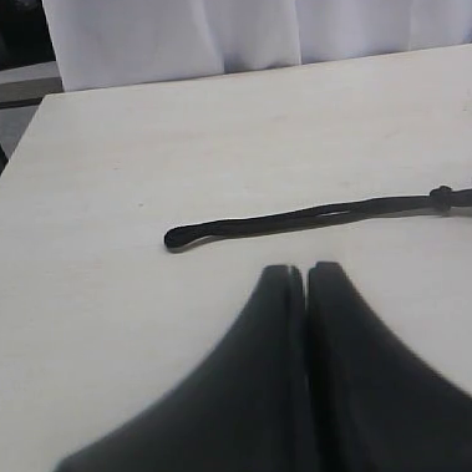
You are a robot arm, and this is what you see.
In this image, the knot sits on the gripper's right.
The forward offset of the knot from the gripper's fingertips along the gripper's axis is 12.6 inches.
